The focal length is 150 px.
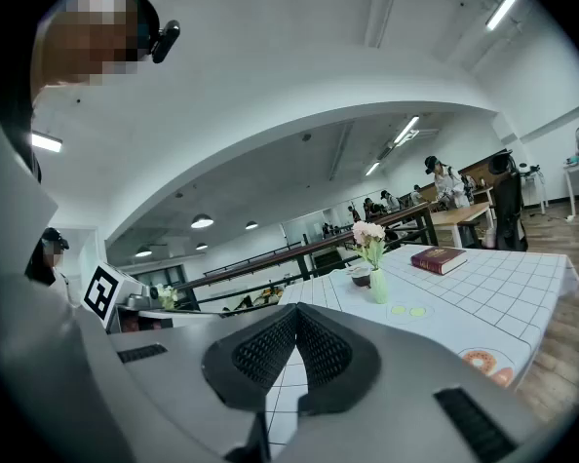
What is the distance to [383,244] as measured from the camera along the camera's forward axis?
448 mm

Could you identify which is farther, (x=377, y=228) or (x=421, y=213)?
(x=421, y=213)

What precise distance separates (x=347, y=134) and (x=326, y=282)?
151.84 inches

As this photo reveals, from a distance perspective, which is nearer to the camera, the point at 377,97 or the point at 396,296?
the point at 396,296

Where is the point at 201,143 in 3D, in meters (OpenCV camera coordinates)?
(-0.946, -0.917, 1.298)

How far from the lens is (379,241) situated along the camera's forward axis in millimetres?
452

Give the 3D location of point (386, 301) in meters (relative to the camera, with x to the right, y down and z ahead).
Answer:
(0.333, 0.248, 0.425)

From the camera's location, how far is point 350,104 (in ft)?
3.78

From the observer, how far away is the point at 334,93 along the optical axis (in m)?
1.16

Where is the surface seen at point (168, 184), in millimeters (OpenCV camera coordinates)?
(-1413, -528, 1405)

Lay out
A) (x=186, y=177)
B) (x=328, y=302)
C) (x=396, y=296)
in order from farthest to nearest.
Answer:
(x=186, y=177) → (x=328, y=302) → (x=396, y=296)

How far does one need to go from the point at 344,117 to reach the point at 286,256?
1.60m

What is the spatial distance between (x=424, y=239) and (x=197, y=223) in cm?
393.4

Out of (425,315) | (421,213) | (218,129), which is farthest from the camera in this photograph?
(218,129)

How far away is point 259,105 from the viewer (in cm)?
121.7

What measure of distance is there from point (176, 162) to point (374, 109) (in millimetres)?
2305

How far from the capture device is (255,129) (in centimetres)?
125.4

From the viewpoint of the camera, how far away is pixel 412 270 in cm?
54.0

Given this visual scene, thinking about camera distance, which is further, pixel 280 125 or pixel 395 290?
pixel 280 125

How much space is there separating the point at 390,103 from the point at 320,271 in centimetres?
199.7

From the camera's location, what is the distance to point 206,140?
50.85 inches

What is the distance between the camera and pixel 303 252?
1.23 meters

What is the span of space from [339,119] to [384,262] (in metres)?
1.52
